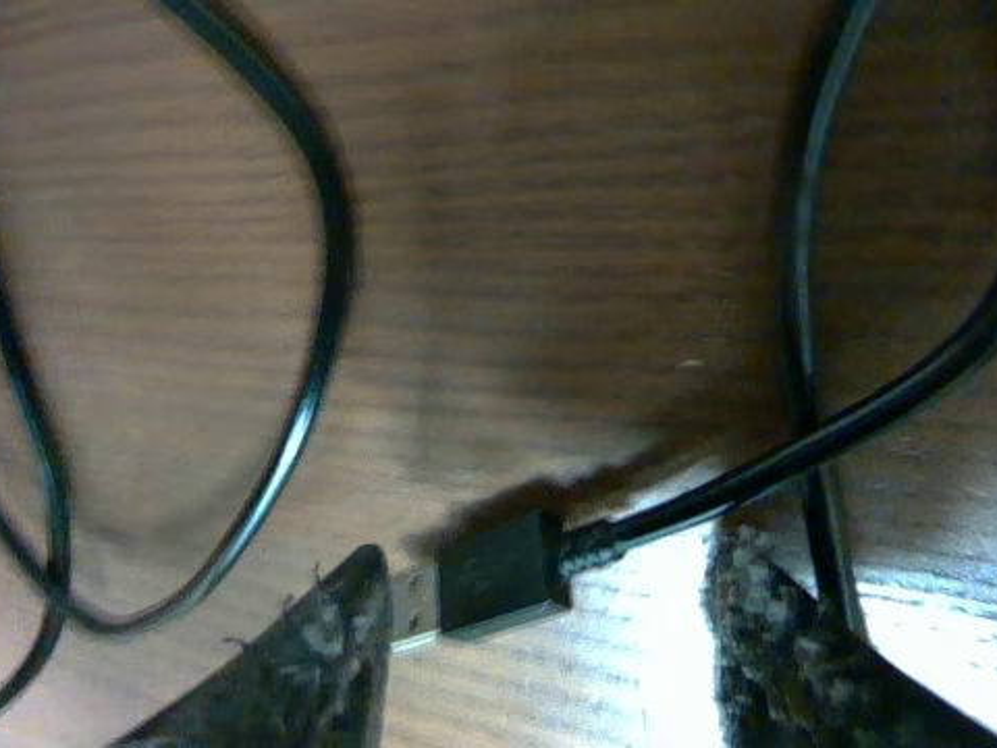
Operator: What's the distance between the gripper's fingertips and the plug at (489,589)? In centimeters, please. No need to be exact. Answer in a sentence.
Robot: The straight-line distance between the gripper tips and the plug at (489,589) is 1 cm.
